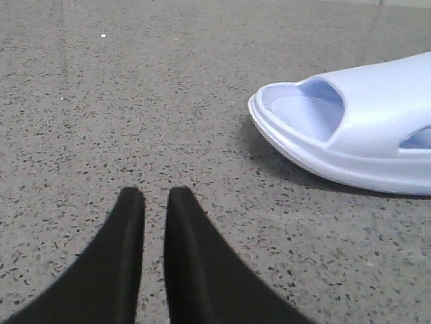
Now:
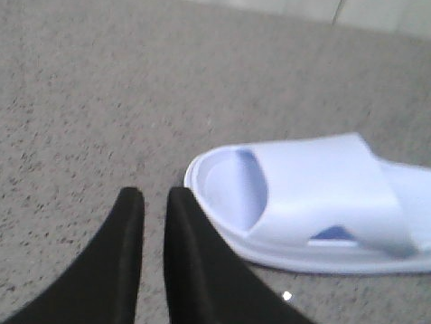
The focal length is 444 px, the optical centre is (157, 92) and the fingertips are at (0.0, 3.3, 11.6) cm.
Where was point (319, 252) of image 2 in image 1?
[414, 162]
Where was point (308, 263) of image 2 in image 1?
[402, 180]
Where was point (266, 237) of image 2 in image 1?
[348, 147]
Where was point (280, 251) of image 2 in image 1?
[367, 163]
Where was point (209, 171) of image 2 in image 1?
[273, 101]
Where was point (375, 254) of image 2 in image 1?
out of view
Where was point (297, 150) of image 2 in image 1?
[372, 69]
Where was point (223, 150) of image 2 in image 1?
[286, 84]
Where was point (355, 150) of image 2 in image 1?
out of view
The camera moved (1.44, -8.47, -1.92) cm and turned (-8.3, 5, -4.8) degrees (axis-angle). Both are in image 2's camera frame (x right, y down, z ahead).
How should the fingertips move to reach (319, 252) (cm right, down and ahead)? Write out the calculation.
Match in image 1: (414, 162)
Lens distortion: small
Corrected for the turn = (414, 162) rotated by (8.3, -5, 4.8) degrees = (358, 114)
Parallax in y = 114 - 252 = -138 px
Pixels from centre = 114 - 92 = 22 px
Depth = (focal length × move down - pixels from centre × move ahead) / parallax = (444 × (-8.47) - 22 × (-1.92)) / (-138) = (-3760.68 - (-42.24)) / (-138) = -3718.44 / (-138) = 26.9 cm
Right of the camera ≈ 9.7 cm
Down from the camera ≈ 9.6 cm
From the fingertips = (right, down, depth) - fingertips = (9.7, 9.6, 26.9) - (0.0, 3.3, 11.6) = (9.7, 6.3, 15.3) cm
Between the fingers? no
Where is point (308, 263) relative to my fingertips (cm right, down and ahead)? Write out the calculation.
Match in image 1: (402, 180)
Lens distortion: small
Corrected for the turn = (402, 180) rotated by (8.3, -5, 4.8) degrees = (344, 130)
Parallax in y = 130 - 263 = -133 px
Pixels from centre = 130 - 92 = 38 px
Depth = (focal length × move down - pixels from centre × move ahead) / parallax = (444 × (-8.47) - 38 × (-1.92)) / (-133) = (-3760.68 - (-72.96)) / (-133) = -3687.72 / (-133) = 27.7 cm
Right of the camera ≈ 9.3 cm
Down from the camera ≈ 10.5 cm
From the fingertips = (right, down, depth) - fingertips = (9.3, 10.5, 27.7) - (0.0, 3.3, 11.6) = (9.3, 7.2, 16.1) cm
Between the fingers? no
